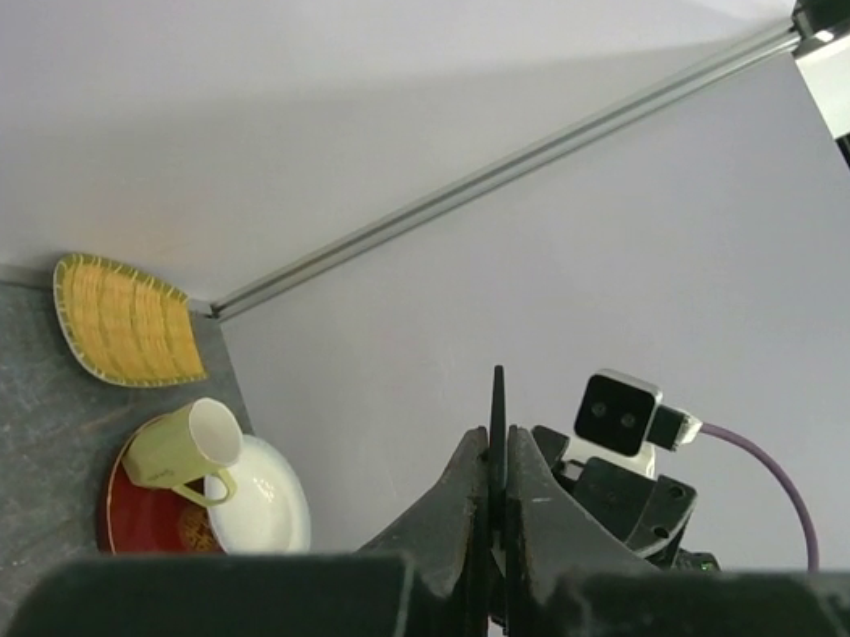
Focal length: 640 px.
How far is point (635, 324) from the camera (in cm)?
89.0
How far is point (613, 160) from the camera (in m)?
0.906
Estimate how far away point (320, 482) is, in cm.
98.9
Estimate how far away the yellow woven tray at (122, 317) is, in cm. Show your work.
Actual span: about 16.9 cm
Edges: (109, 258), (143, 387)
Span in pixels = sqrt((143 - 109)^2 + (387 - 258)^2) = 133 px
Depth = focal length * actual span / span in pixels = 640 * 16.9 / 133 = 81.3 cm
